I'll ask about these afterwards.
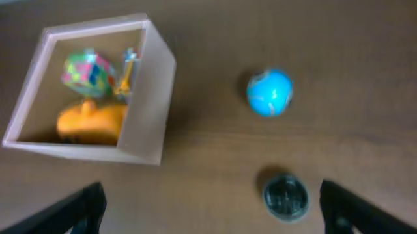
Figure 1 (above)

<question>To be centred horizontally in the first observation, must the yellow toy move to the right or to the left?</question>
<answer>Right</answer>
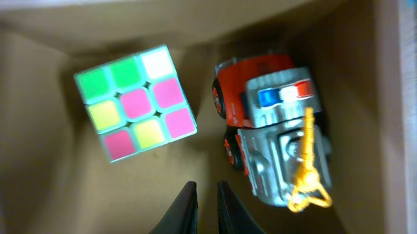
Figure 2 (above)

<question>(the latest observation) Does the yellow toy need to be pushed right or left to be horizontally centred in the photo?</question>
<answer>Left</answer>
